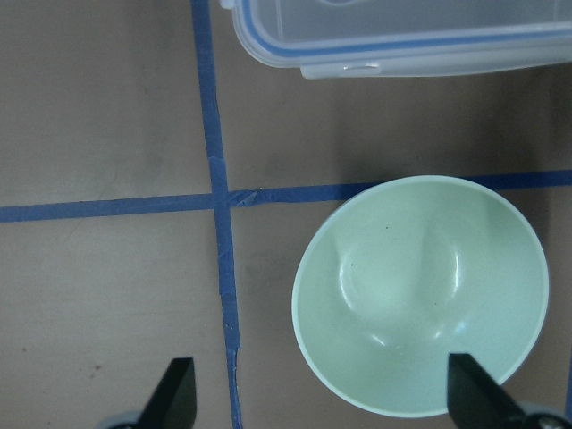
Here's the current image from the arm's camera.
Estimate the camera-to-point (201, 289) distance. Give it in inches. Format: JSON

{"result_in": 11}

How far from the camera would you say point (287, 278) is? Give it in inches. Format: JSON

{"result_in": 11}

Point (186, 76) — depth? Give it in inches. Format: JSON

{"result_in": 9}

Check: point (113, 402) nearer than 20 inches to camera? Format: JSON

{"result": true}

